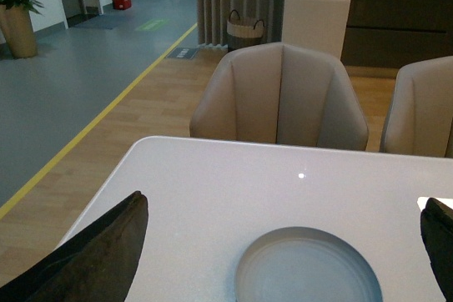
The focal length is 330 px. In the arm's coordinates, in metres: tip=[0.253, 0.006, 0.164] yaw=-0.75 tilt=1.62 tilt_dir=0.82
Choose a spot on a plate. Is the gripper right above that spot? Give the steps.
Plate: at (304, 280)
Spot straight below the gripper: below the picture
Offset right in the picture ≈ 0.075 m
Offset up in the picture ≈ 0.242 m
Picture right, in the arm's axes = (cos(yaw), sin(yaw)) = (cos(-0.75), sin(-0.75)) = (0.732, -0.682)
Picture up, in the arm's axes = (-sin(yaw), cos(yaw)) = (0.682, 0.732)
Move = offset right * picture right + offset up * picture up = 0.075 * (0.732, -0.682) + 0.242 * (0.682, 0.732) = (0.220, 0.126) m
Goal = tip + move = (0.253, 0.006) + (0.220, 0.126) = (0.473, 0.132) m
Distance to move = sqrt(0.220^2 + 0.126^2) = 0.254 m
Lined up (within 0.02 m)? 0.254 >= 0.02, so no
